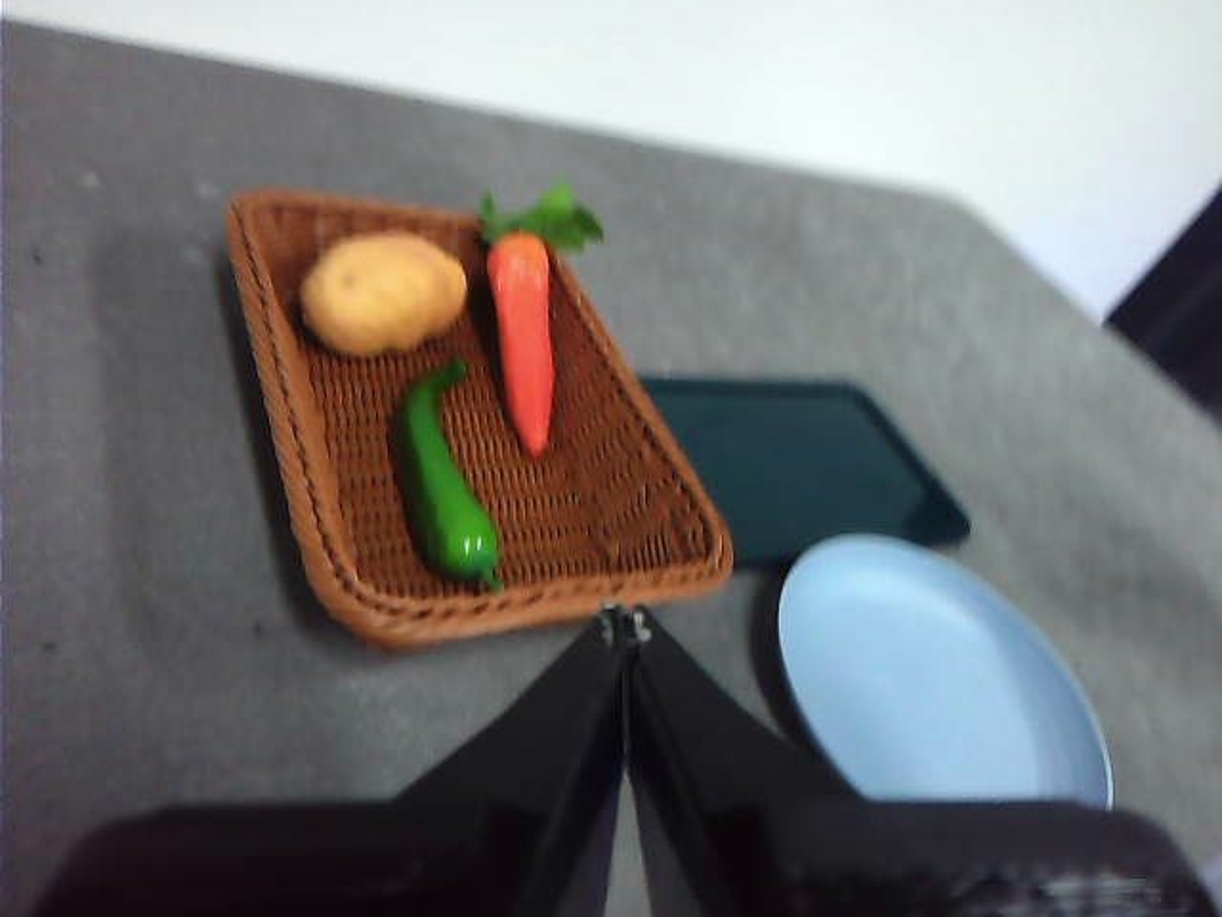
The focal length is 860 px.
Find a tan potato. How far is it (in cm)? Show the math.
Position in the image: (380, 293)
Opposite edges: (300, 299), (466, 288)
Span in the image = √((466 - 300)² + (299 - 288)²) = 166 px
True span ≈ 8.9 cm
Distance = focal length · true span / span in the image = 860 · 8.9 / 166 = 46.1 cm
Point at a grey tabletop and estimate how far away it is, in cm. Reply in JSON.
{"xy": [134, 652], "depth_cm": 33.9}
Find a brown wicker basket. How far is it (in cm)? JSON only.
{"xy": [304, 478], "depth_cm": 35.0}
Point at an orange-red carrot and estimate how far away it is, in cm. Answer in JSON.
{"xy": [522, 333], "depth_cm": 49.3}
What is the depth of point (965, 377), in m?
0.805
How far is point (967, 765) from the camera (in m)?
0.464
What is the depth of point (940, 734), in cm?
47.2
